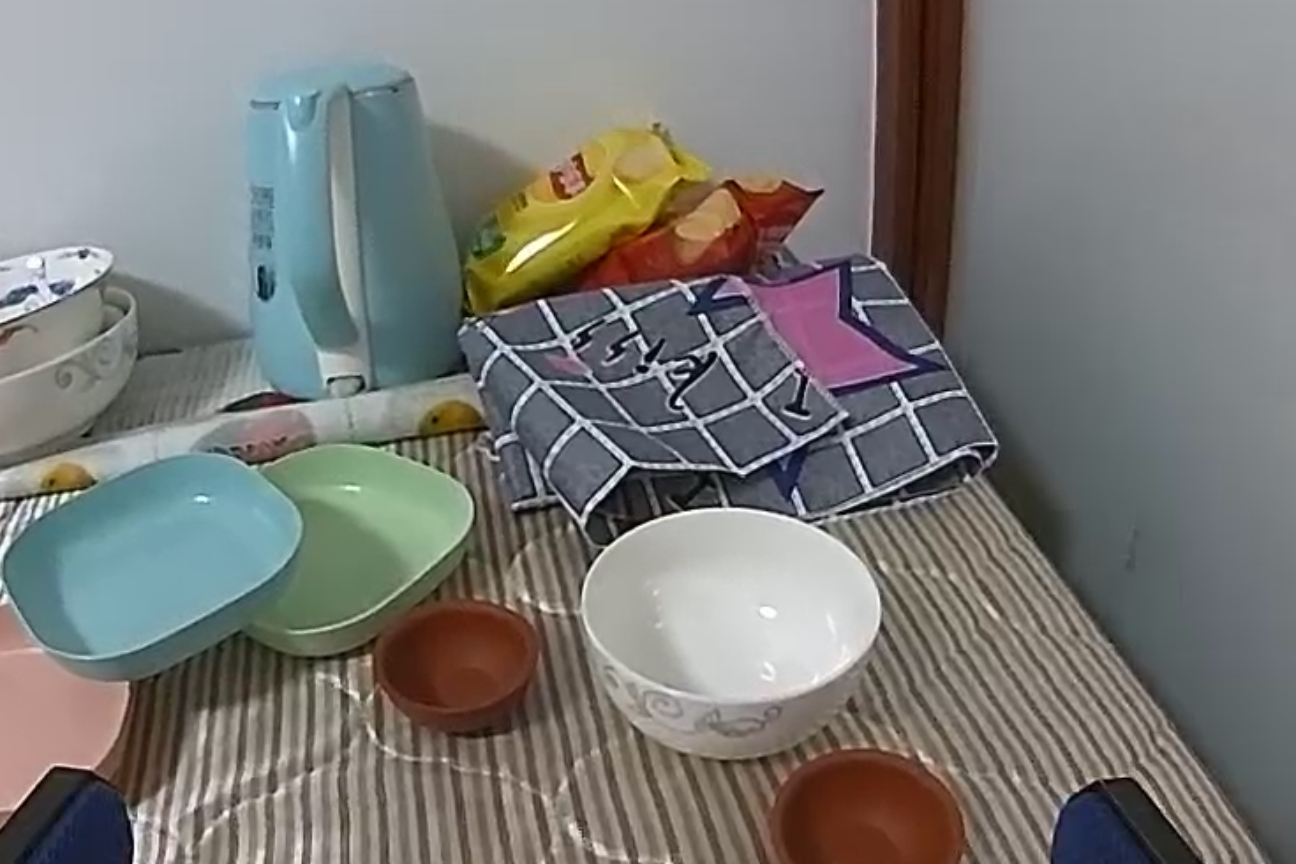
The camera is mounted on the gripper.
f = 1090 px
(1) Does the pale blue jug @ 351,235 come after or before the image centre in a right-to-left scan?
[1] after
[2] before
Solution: [1] after
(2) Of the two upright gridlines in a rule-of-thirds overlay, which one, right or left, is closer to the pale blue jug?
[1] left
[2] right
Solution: [1] left
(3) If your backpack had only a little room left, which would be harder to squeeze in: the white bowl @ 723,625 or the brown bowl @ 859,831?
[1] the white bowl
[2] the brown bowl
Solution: [1] the white bowl
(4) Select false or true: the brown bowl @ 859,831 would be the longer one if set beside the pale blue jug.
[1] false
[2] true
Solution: [1] false
